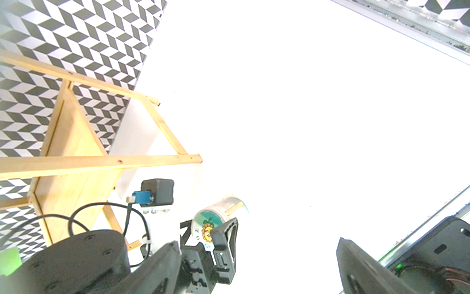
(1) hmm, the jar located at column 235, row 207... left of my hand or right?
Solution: Hmm, left.
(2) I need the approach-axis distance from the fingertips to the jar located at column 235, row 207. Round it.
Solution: The jar located at column 235, row 207: 0.17 m.
